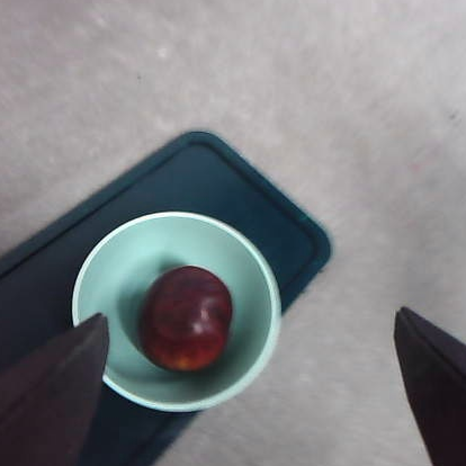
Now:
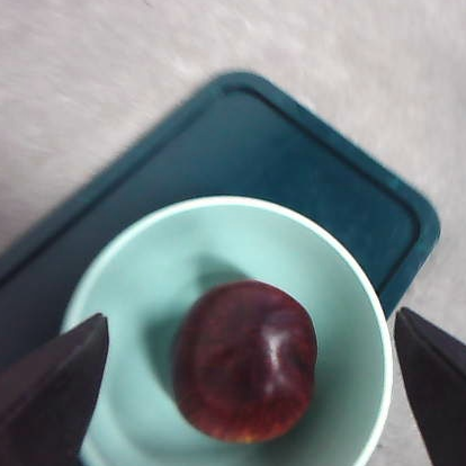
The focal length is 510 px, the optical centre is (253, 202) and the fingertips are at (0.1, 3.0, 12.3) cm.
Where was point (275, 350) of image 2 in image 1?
[204, 306]
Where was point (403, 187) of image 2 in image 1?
[309, 222]
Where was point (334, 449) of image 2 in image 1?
[236, 373]
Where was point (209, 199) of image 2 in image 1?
[171, 213]
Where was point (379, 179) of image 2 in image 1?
[293, 214]
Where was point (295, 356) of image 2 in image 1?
[216, 311]
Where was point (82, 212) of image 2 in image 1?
[83, 218]
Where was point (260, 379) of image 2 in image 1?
[193, 323]
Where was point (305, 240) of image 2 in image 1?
[231, 243]
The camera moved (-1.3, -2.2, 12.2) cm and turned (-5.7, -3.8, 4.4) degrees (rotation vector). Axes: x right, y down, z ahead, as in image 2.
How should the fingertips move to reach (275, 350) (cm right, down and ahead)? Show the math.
Match in image 1: (204, 306)
Lens distortion: small
With the camera's turn undone = (204, 306) rotated by (5.7, 3.8, -4.4) degrees = (244, 256)
Disparity in y = 256 − 350 = -94 px
Pixels from centre = 256 − 202 = 54 px
Depth = (focal length × move down − pixels from centre × move ahead) ÷ disparity = (510 × (-2.2) − 54 × 12.2) ÷ (-94) = (-1122 − 658.8) ÷ (-94) = -1780.8 ÷ (-94) = 18.9 cm
Right of the camera = (x − centre x) × depth ÷ focal length = (275 − 253) × 18.9 ÷ 510 = 0.8 cm
Down from the camera = (y − centre y) × depth ÷ focal length = (350 − 202) × 18.9 ÷ 510 = 5.5 cm
Offset = (right, down, depth) − fingertips = (0.8, 5.5, 18.9) − (0.1, 3.0, 12.3) = (0.7, 2.5, 6.6) cm
Would closing now pinch that exact spot? no
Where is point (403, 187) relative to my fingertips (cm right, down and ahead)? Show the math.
Match in image 1: (309, 222)
Lens distortion: small
With the camera's turn undone = (309, 222) rotated by (5.7, 3.8, -4.4) degrees = (343, 165)
Disparity in x = 343 − 403 = -60 px
Pixels from centre = 343 − 253 = 90 px
Depth = (focal length × move right − pixels from centre × move ahead) ÷ disparity = (510 × (-1.3) − 90 × 12.2) ÷ (-60) = (-663 − 1098) ÷ (-60) = -1761 ÷ (-60) = 29.4 cm
Right of the camera = (x − centre x) × depth ÷ focal length = (403 − 253) × 29.4 ÷ 510 = 8.6 cm
Down from the camera = (y − centre y) × depth ÷ focal length = (187 − 202) × 29.4 ÷ 510 = -0.9 cm
Offset = (right, down, depth) − fingertips = (8.6, -0.9, 29.4) − (0.1, 3.0, 12.3) = (8.5, -3.9, 17.1) cm
Would closing now pinch that exact spot? no
